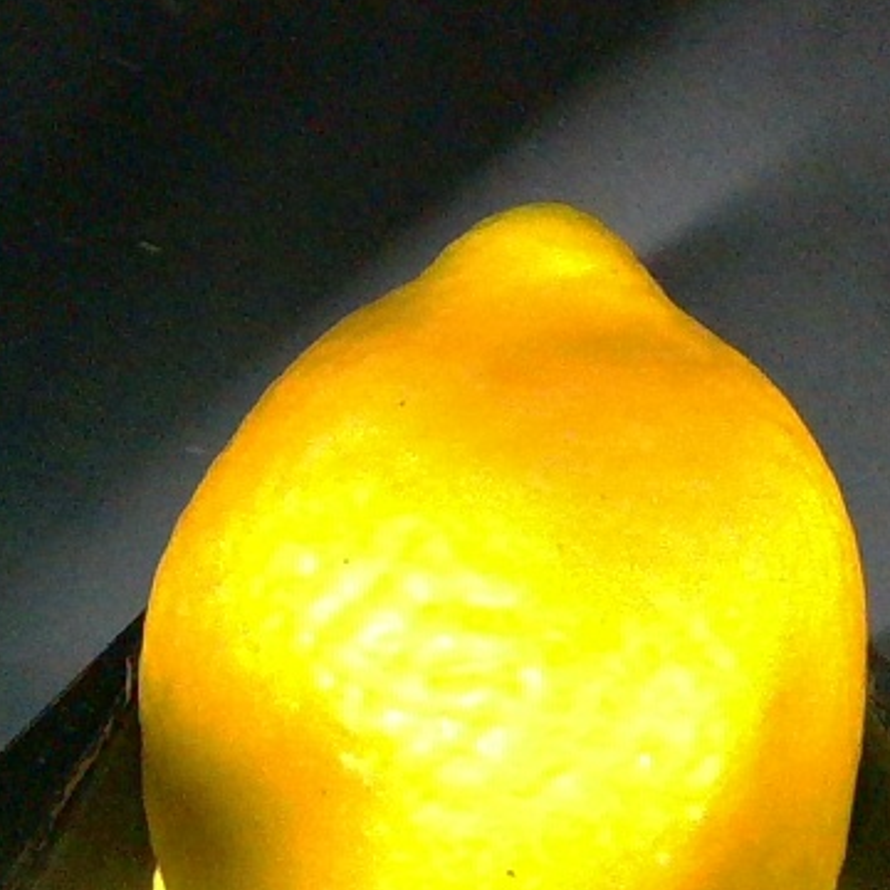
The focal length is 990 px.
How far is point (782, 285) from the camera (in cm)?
15.8
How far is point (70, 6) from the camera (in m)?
0.18
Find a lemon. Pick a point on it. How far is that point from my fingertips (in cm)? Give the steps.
Where the fingertips would meet: pixel (481, 648), depth ~ 10.0 cm
Lemon: pixel (515, 542), depth ~ 6.8 cm
Ahead = object depth - fingertip depth = 6.8 - 10.0 = -3.2 cm
Right of the fingertips ~ 0.0 cm
Down from the fingertips ~ -1.5 cm
Distance = sqrt(ahead**2 + right**2 + down**2) = sqrt((-3.2)**2 + 0.0**2 + (-1.5)**2) = 3.5 cm
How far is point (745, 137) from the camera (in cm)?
15.6
